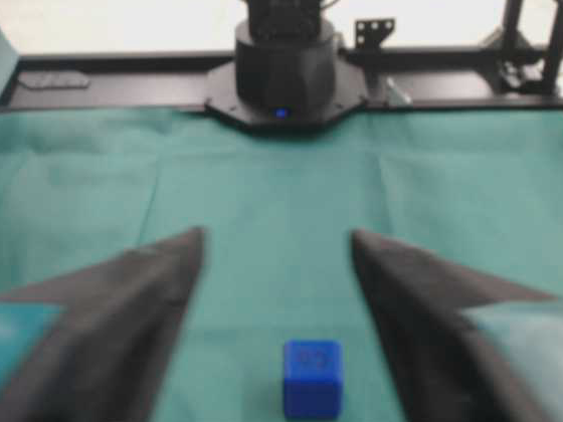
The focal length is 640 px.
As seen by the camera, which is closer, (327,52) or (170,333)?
(170,333)

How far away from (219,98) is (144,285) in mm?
682

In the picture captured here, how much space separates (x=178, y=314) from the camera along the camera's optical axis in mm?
147

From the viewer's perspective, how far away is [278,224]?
0.61m

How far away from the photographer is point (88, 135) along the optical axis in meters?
0.75

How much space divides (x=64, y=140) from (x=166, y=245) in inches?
25.46

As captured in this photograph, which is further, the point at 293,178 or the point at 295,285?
the point at 293,178

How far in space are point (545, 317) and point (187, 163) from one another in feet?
2.04

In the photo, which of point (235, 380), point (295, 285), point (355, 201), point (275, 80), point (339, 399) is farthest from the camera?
point (275, 80)

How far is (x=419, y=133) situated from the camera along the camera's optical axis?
73.9 cm

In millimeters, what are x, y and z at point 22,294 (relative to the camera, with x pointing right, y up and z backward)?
(-43, -14, -105)

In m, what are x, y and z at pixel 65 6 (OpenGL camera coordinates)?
(-1.048, 0.995, -3.092)

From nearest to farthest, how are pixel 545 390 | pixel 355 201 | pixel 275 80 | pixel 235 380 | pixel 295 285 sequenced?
pixel 545 390
pixel 235 380
pixel 295 285
pixel 355 201
pixel 275 80

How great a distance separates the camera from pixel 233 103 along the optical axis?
76.5 centimetres

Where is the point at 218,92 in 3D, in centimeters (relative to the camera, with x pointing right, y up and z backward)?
(-7.7, 14.6, -78.8)

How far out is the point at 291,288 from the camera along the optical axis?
0.54m

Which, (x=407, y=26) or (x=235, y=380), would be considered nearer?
(x=235, y=380)

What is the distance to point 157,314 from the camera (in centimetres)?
12.3

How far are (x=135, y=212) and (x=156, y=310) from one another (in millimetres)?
522

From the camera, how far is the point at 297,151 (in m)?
0.71

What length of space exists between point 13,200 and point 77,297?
59.7cm

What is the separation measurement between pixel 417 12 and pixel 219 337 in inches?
97.77

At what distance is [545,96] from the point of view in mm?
801
